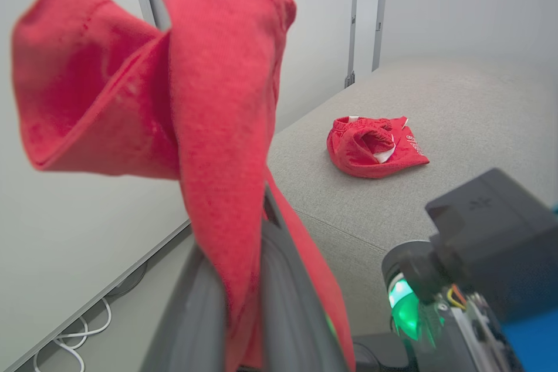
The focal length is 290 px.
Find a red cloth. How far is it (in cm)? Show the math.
Pixel: (363, 137)
Endpoints: (377, 119), (377, 178)
Span in pixels = 178 - 119 = 59 px
Physical span ≈ 9.6 cm
Distance from the camera = focal length · physical span / span in pixels = 290 · 9.6 / 59 = 47.2 cm
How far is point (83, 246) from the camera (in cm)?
64.2
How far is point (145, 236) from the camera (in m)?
0.774
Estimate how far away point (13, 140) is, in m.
0.494
